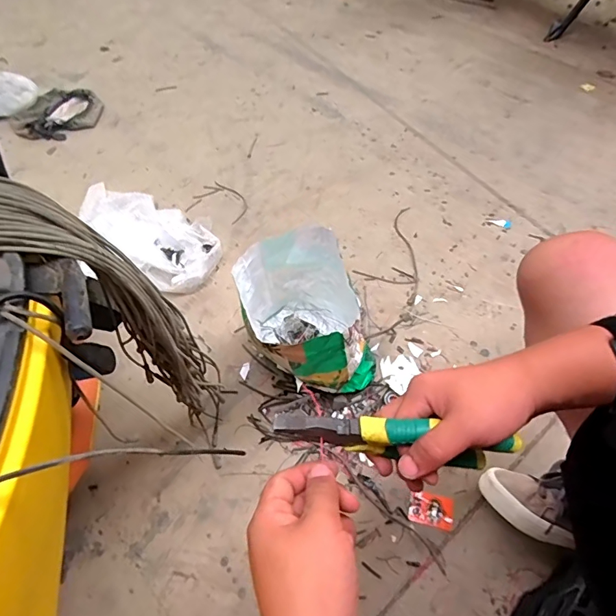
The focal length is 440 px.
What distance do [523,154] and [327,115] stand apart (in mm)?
624

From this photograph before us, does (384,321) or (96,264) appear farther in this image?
(384,321)

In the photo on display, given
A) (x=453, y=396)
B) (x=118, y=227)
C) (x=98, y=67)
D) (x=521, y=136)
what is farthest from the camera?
(x=98, y=67)

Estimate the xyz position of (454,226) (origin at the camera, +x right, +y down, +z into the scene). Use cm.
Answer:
(36.6, -20.4, 111.1)

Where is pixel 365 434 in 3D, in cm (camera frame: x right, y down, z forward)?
(4.2, 9.4, 32.9)

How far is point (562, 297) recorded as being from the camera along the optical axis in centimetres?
42.9

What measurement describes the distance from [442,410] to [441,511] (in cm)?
48.8

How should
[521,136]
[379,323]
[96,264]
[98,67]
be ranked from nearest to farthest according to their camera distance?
1. [96,264]
2. [379,323]
3. [521,136]
4. [98,67]

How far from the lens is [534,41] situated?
1.649 metres

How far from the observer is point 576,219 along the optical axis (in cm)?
109.8

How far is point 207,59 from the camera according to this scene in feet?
5.883

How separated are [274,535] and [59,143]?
5.379 feet

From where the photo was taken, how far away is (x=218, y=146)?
142.1 centimetres

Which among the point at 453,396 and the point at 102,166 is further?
the point at 102,166

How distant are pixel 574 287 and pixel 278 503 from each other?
0.334m

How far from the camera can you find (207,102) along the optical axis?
1.594 m

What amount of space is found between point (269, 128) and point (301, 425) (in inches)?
52.44

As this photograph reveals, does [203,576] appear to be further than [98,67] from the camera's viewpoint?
No

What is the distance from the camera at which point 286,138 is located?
56.19 inches

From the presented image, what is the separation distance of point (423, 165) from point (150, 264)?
805mm

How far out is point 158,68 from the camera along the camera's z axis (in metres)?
1.816

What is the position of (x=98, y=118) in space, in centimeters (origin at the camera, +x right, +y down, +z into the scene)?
(-74.1, -67.2, 157.4)

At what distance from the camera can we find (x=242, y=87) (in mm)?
1645
